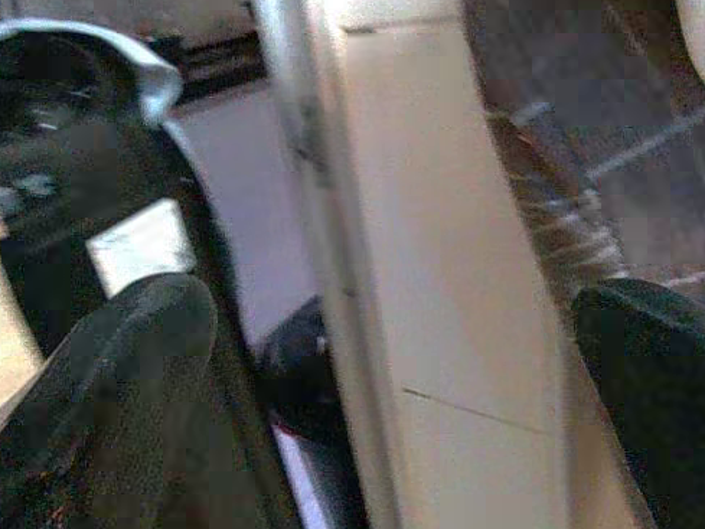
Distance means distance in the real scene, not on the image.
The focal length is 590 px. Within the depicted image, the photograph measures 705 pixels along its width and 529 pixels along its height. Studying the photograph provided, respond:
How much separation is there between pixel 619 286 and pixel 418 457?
440 millimetres

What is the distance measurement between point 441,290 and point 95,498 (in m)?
0.350

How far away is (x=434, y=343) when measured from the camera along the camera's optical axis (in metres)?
0.429

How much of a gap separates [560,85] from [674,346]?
107 millimetres

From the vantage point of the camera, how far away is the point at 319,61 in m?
0.362

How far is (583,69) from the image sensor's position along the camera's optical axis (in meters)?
0.160

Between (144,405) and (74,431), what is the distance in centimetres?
1.6

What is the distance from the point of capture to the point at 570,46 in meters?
0.159

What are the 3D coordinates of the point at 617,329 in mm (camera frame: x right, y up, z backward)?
(41, -10, -89)

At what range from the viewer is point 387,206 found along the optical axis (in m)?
0.395

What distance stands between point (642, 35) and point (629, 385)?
0.114m

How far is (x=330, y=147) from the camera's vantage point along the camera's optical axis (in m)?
0.390

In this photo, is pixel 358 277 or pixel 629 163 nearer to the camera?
pixel 629 163

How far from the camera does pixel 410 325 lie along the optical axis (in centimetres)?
43.4

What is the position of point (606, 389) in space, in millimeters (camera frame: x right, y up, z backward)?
(41, -20, -94)

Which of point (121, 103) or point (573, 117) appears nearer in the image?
point (573, 117)

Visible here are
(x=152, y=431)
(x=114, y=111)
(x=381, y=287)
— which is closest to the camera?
(x=152, y=431)

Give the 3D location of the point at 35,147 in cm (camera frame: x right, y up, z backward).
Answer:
(-16.0, 5.9, -29.1)

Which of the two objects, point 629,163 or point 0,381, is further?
point 0,381

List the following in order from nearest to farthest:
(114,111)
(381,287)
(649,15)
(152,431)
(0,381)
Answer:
(152,431) < (649,15) < (0,381) < (114,111) < (381,287)

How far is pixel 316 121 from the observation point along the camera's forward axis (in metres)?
0.384

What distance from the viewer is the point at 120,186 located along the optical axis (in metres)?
0.328
